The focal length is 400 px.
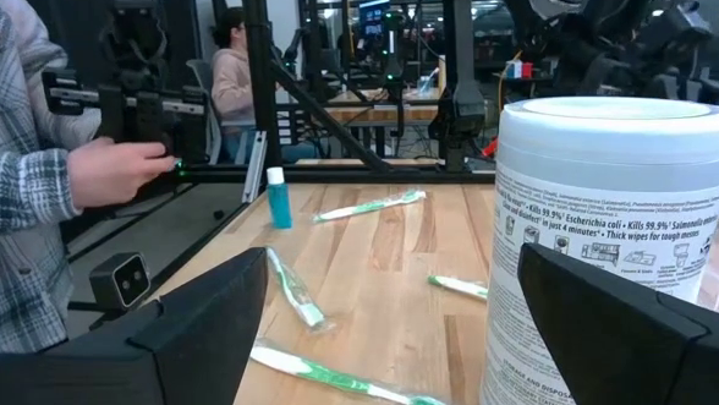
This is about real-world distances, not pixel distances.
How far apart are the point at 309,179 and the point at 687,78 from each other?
0.612m

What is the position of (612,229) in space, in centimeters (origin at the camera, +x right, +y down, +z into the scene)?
(9.5, 1.0, 14.7)

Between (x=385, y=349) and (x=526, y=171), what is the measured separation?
0.240 meters

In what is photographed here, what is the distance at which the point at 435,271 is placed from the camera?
1.537ft

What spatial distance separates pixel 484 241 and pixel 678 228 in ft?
1.306

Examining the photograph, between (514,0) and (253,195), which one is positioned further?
(253,195)

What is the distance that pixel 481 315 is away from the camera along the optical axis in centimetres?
38.7

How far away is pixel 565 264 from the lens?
0.306 ft

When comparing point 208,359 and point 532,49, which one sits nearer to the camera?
point 208,359

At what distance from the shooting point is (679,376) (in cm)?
6.2

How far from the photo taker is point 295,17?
351.0cm

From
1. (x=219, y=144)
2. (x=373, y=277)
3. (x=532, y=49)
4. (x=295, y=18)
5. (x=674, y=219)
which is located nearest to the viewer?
(x=674, y=219)

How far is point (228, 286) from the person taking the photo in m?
0.083

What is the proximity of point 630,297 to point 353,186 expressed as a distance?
710mm

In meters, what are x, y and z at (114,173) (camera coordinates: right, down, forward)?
(-0.259, -0.031, 0.421)

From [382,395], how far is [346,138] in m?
0.554

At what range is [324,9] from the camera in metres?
3.446

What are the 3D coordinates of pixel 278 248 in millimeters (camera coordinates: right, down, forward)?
(-110, 63, 542)

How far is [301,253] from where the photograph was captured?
0.524 meters

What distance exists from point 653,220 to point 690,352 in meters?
0.100

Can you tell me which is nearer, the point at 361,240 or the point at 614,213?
the point at 614,213

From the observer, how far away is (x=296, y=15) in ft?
11.489

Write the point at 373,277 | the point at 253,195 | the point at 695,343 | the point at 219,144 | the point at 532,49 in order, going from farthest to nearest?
the point at 219,144
the point at 253,195
the point at 532,49
the point at 373,277
the point at 695,343
